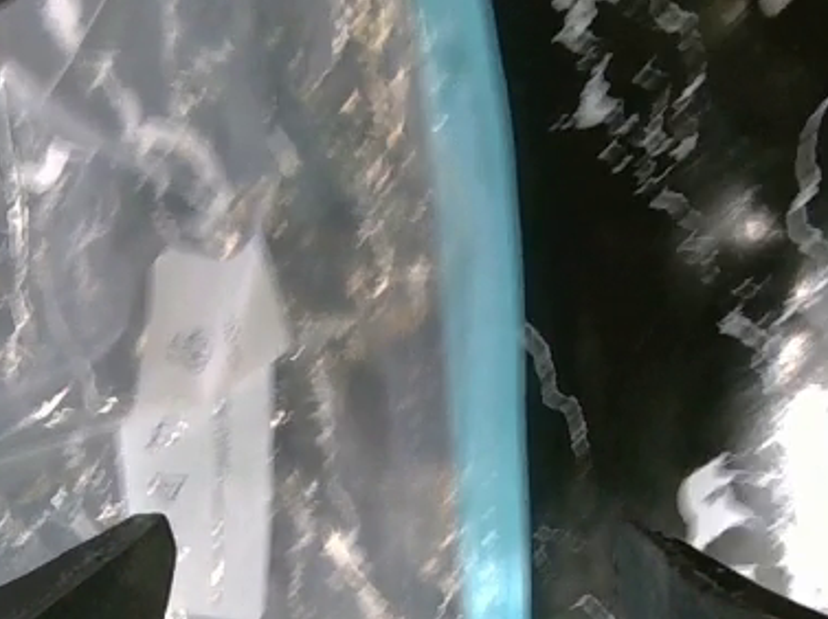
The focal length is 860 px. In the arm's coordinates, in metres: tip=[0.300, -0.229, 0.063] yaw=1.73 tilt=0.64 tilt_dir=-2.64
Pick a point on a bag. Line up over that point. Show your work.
Bag: at (161, 233)
Going straight down, the gripper lands at: (452, 461)
Gap right in the image ≈ -0.071 m
Gap up in the image ≈ 0.051 m
Image right, in the arm's axes = (cos(yaw), sin(yaw)) = (cos(1.73), sin(1.73)) = (-0.159, 0.987)
Image up, in the arm's axes = (-sin(yaw), cos(yaw)) = (-0.987, -0.159)
Move = gap right · image right + gap up · image up = -0.071 · (-0.159, 0.987) + 0.051 · (-0.987, -0.159) = (-0.039, -0.078) m
Target = tip + move = (0.300, -0.229) + (-0.039, -0.078) = (0.261, -0.307) m
Length of the move = √((-0.039)² + (-0.078)²) = 0.087 m
Already lined up (within 0.02 m)? 0.087 ≥ 0.02, so no
